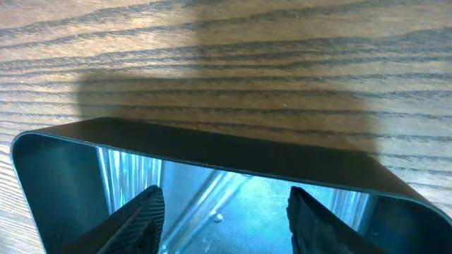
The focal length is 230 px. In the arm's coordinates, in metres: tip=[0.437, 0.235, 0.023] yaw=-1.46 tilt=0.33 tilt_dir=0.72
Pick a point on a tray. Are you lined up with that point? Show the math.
Tray: at (212, 152)
Spot straight below the gripper: (243, 160)
Offset right in the image ≈ -0.006 m
Offset up in the image ≈ 0.020 m
Image right, in the arm's axes = (cos(yaw), sin(yaw)) = (cos(-1.46), sin(-1.46)) = (0.111, -0.994)
Image up, in the arm's axes = (-sin(yaw), cos(yaw)) = (0.994, 0.111)
Move = offset right × image right + offset up × image up = -0.006 × (0.111, -0.994) + 0.020 × (0.994, 0.111) = (0.019, 0.008) m
Goal = tip + move = (0.437, 0.235) + (0.019, 0.008) = (0.456, 0.243) m
Distance to move = √(0.019² + 0.008²) = 0.021 m
Lined up (within 0.02 m)? 0.021 ≥ 0.02, so no
